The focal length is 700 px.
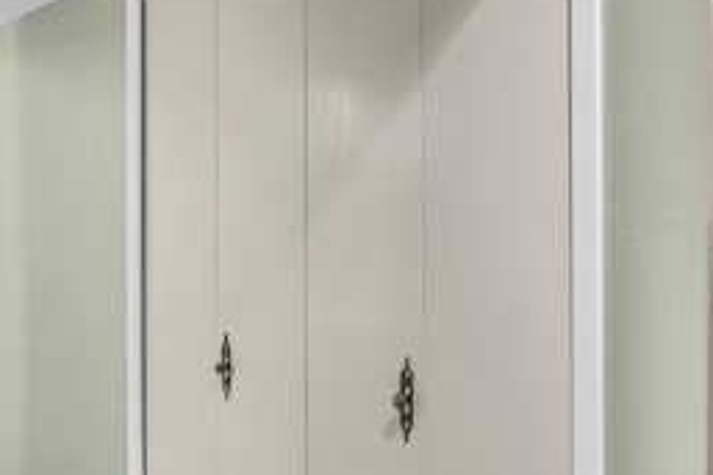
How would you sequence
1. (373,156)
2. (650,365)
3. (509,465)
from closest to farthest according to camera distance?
(650,365) → (509,465) → (373,156)

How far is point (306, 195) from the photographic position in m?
1.92

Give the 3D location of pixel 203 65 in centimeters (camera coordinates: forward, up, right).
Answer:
(232, 51, -41)

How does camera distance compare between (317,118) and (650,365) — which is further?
(317,118)

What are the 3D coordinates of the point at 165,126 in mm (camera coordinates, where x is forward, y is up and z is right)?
(2479, 344, -553)

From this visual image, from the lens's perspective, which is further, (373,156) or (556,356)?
(373,156)

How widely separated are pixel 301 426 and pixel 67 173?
157 cm

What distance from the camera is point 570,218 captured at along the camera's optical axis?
127cm

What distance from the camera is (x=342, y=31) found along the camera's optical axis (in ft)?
5.97

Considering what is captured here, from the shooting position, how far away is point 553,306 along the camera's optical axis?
1304mm

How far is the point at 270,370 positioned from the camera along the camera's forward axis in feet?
6.67

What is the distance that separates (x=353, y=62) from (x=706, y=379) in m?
1.13

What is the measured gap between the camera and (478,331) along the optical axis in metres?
1.45

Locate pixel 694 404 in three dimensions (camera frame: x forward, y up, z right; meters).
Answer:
(1.09, -0.29, 0.58)

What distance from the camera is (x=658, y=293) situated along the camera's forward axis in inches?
44.9

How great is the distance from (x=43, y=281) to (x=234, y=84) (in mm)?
1420

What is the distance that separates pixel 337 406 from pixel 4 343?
2.13 metres

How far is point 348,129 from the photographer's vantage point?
179 cm

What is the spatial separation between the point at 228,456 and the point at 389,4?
135 cm

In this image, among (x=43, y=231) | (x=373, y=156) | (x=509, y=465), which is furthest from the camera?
(x=43, y=231)

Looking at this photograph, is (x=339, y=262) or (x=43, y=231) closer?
(x=339, y=262)

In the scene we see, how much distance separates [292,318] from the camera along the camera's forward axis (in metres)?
1.96

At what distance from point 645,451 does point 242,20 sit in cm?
162
